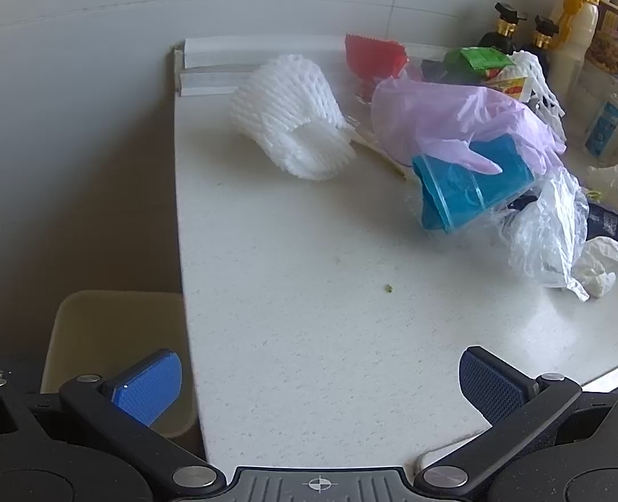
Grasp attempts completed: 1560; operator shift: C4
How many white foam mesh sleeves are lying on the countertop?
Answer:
Just one
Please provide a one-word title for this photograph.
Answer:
Clutter
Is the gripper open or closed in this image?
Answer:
The gripper is open.
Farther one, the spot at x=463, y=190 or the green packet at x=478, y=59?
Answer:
the green packet
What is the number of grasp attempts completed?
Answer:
The number of grasp attempts completed is 1560.
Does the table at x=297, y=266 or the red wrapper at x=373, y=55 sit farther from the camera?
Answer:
the red wrapper
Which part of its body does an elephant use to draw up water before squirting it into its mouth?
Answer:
Its trunk
